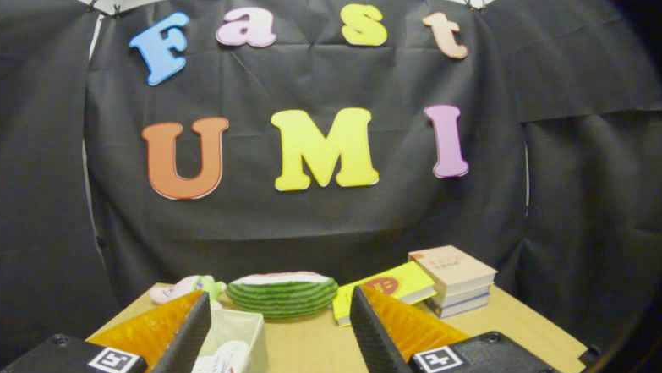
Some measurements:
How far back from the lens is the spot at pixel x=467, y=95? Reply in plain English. The spot at pixel x=467, y=95 sits 98.1 centimetres from the camera.
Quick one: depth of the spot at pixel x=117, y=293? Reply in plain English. The range from the camera to the spot at pixel x=117, y=293 is 79.3 centimetres.
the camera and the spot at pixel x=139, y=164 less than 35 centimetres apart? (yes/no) No
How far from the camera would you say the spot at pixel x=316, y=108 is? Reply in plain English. The camera is separated from the spot at pixel x=316, y=108 by 90.6 centimetres.
